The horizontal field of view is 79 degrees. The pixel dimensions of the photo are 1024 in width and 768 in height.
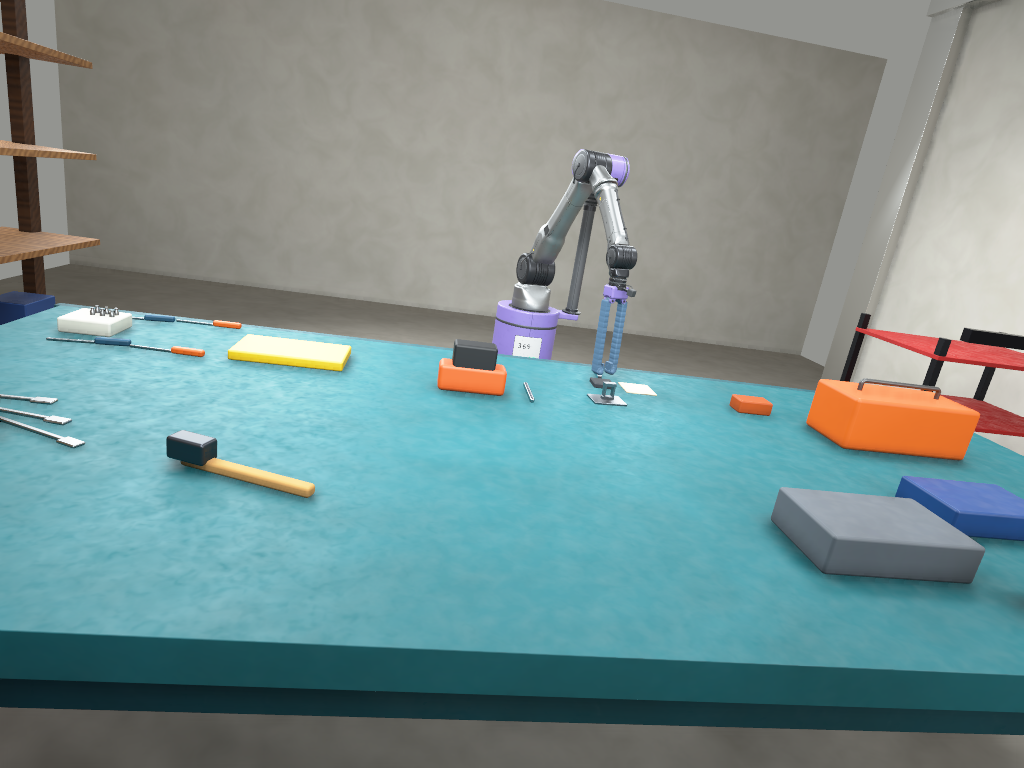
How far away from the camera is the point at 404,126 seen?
714.3cm

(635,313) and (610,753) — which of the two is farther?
(635,313)

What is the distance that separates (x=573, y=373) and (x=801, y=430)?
0.84 m

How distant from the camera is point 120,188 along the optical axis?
23.028 ft

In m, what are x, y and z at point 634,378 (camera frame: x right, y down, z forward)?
(0.496, -0.022, 2.534)

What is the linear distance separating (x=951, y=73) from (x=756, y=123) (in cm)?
312.3

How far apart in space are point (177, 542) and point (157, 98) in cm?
740.9

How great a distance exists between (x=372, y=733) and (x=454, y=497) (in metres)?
0.94

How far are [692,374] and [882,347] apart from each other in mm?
1927

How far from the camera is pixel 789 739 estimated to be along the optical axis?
79.72 inches

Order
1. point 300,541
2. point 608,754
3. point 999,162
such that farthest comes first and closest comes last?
point 999,162 > point 608,754 > point 300,541

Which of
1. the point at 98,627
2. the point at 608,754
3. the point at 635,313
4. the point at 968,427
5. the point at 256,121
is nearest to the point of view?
the point at 98,627

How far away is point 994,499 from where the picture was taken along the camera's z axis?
1.63 m

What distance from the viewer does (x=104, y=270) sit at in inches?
281.18

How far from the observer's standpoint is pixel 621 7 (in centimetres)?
701.1

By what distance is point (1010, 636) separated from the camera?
116.1cm

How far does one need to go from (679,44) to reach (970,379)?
5051 millimetres

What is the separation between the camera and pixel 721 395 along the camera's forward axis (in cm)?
248.4

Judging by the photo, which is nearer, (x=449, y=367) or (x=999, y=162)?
(x=449, y=367)

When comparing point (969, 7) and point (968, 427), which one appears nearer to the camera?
point (968, 427)

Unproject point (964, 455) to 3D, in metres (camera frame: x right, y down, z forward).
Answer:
(1.531, 0.242, 2.118)

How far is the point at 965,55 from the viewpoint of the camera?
4478mm

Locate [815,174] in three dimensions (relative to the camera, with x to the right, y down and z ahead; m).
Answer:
(3.797, -2.621, 7.832)
